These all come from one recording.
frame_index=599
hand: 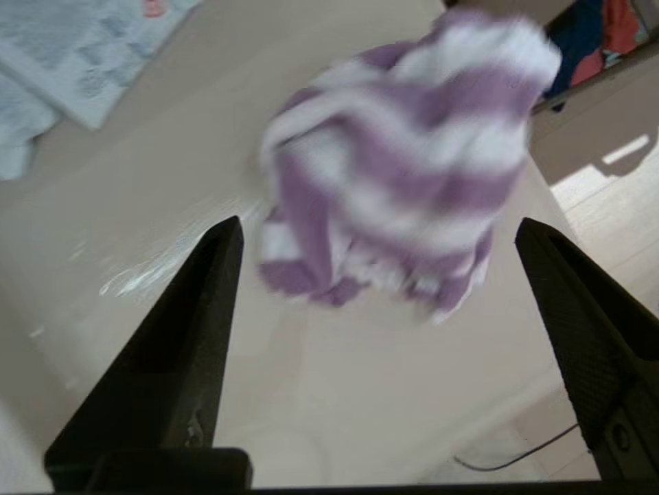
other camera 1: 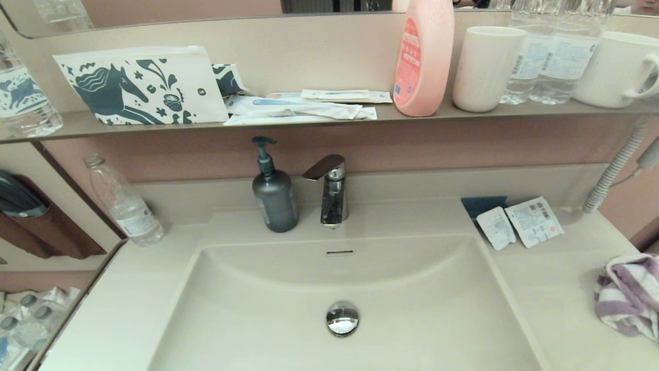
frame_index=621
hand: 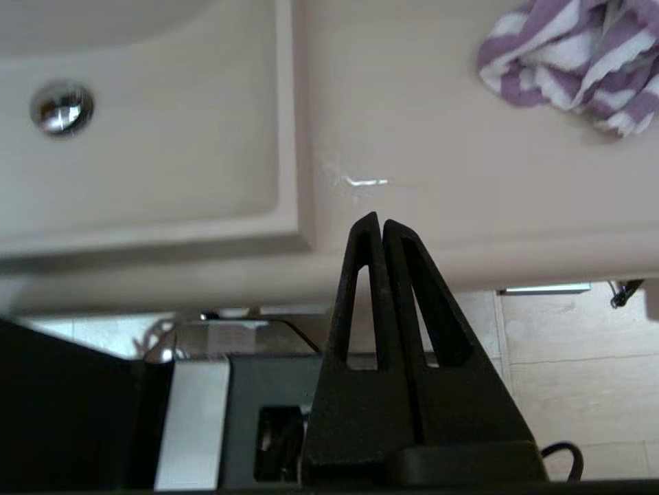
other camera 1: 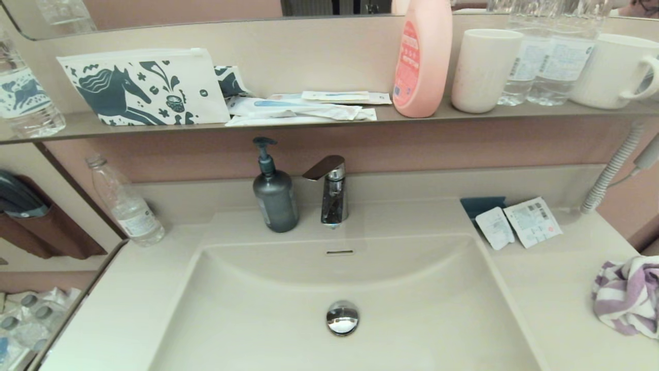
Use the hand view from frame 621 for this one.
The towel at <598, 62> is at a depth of 35 cm.
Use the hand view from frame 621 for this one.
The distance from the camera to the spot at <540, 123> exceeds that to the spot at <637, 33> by 6 cm.
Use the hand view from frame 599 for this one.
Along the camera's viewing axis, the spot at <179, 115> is 31 cm out.
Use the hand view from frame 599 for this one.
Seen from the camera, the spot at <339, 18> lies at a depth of 31 cm.
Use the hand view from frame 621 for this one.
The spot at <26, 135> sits 55 cm from the camera.
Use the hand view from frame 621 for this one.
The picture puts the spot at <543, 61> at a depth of 38 cm.
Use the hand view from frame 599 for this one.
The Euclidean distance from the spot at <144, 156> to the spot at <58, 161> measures 6 cm.
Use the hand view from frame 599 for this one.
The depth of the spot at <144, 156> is 31 cm.
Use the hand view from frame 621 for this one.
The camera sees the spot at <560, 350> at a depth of 107 cm.
